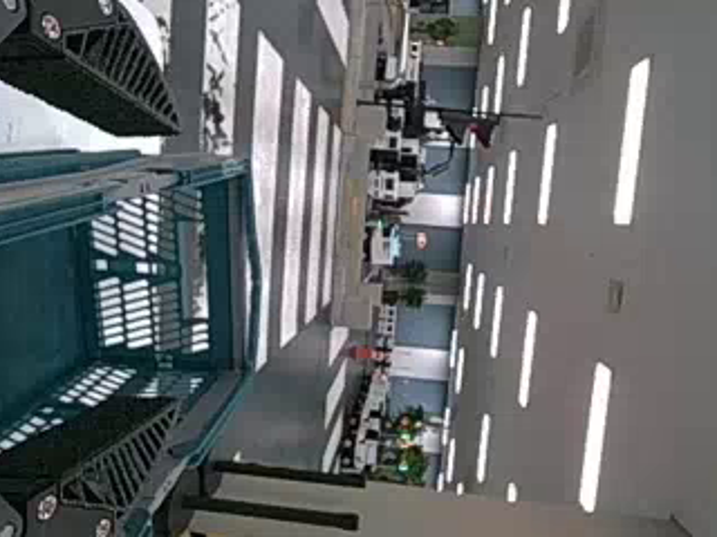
Estimate how far from the lens the point at (635, 390) is. Use meters. Round it. Digits only.

3.4

Which is nearer in depth, the point at (677, 473) or the point at (113, 334)?

point at (113, 334)

The point at (234, 450) is how far from the camera? Use meters. Round it. Digits only.

3.2

Which is closer to where the photo was taken from, the point at (328, 332) or the point at (610, 124)?

point at (610, 124)

Tell me the distance from the camera to the point at (520, 54). Use meters. Round it. Digits only.

8.3

Measure the straight-line distance from the point at (610, 124) to the point at (635, 390). Use meters. Round it. Digits only.

2.3

how far apart the point at (520, 54) and the point at (113, 334)
Use meters. Round it. Digits only.

9.2

The point at (677, 473) to the point at (328, 332), how far? Use meters. Round it. Digits only.

4.4

